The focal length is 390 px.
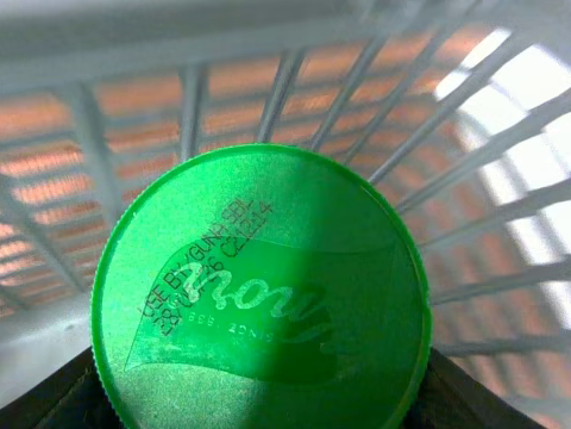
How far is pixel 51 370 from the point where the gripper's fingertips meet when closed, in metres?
0.235

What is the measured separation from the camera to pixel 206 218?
7.6cm

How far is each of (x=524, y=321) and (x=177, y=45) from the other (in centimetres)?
22.7

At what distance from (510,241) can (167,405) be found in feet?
0.683

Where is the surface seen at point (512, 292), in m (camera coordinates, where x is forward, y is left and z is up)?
(0.225, -0.127, -0.044)

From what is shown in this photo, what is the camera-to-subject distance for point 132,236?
0.073 metres

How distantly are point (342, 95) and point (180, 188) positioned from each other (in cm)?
11.8

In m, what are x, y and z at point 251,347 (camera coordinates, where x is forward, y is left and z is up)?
(0.072, 0.006, -0.025)

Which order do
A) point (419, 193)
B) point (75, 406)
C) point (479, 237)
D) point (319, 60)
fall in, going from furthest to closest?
point (419, 193) > point (479, 237) > point (319, 60) > point (75, 406)

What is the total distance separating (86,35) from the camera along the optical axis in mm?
92

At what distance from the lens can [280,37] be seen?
0.124 meters

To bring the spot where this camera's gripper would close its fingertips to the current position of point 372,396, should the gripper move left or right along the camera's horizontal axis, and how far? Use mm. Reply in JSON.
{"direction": "right", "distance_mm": 24}

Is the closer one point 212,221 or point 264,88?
point 212,221

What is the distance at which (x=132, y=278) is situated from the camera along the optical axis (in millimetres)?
72

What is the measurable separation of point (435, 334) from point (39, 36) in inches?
11.21

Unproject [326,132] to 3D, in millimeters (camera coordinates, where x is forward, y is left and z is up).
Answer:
(201, -21, 42)

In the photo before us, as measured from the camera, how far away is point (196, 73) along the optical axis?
0.121 m

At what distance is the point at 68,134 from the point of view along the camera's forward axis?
0.392 ft

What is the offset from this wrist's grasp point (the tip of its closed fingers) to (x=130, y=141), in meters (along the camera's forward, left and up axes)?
(0.042, 0.049, 0.060)

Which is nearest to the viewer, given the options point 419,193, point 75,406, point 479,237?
point 75,406

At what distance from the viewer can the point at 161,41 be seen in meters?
0.104

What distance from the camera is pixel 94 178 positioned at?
0.487ft

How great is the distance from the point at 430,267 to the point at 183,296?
23.2cm

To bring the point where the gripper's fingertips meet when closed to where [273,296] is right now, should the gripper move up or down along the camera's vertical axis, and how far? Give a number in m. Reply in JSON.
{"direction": "up", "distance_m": 0.018}

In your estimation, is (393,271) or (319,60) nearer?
(393,271)

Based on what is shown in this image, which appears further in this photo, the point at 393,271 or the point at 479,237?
the point at 479,237

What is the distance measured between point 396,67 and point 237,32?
86mm
